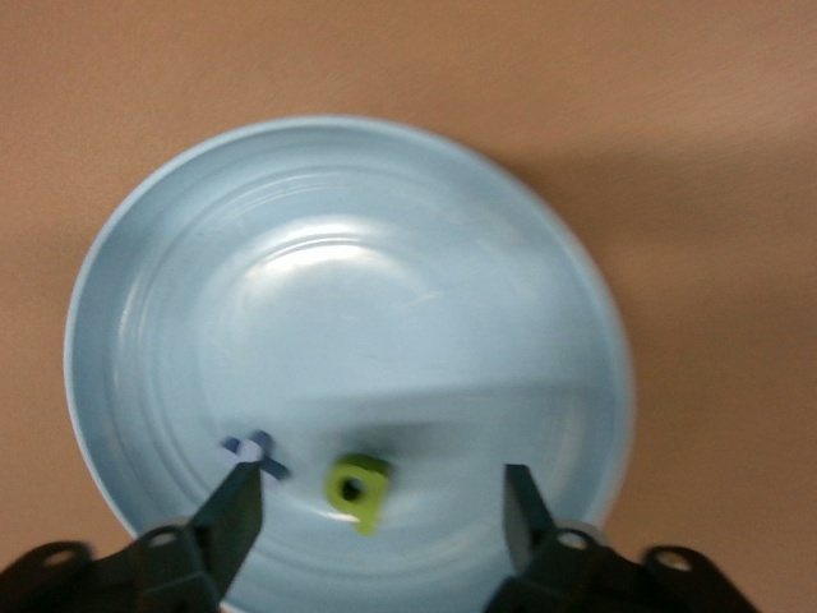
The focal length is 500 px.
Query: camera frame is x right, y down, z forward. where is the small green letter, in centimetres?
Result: (-2.1, 6.5, 19.4)
